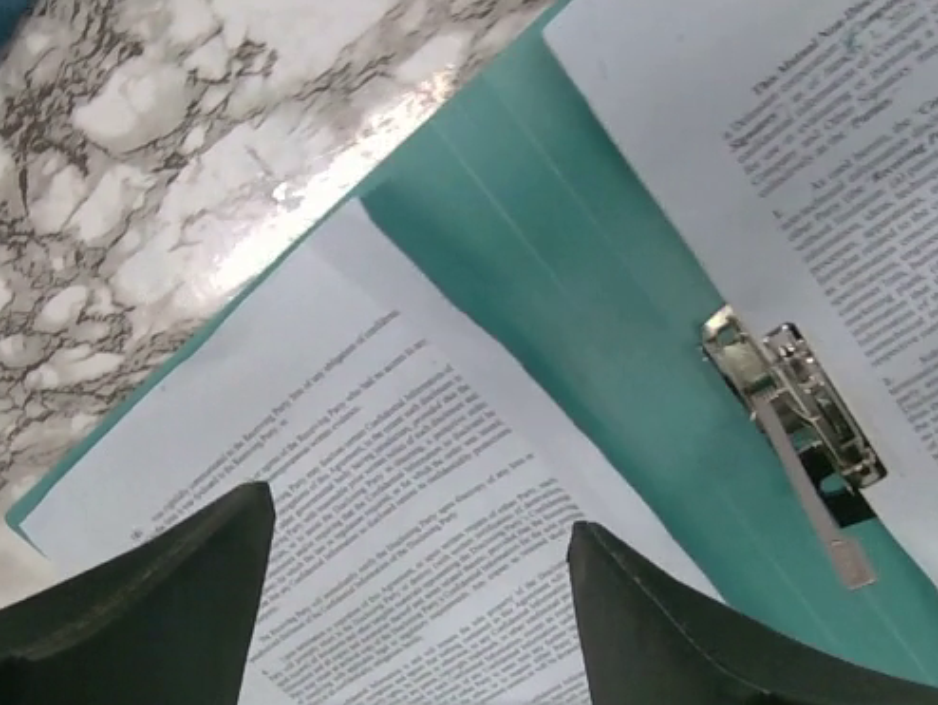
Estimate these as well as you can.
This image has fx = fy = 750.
Input: Would the hand remain short of the metal clip near 771,371 following a 20 cm forward move along its axis?
[a] Yes
[b] No
Output: b
Input: How far left or right should I steer the arm to line up with the metal clip near 771,371?
[a] left by 11.6 cm
[b] right by 11.6 cm
Output: b
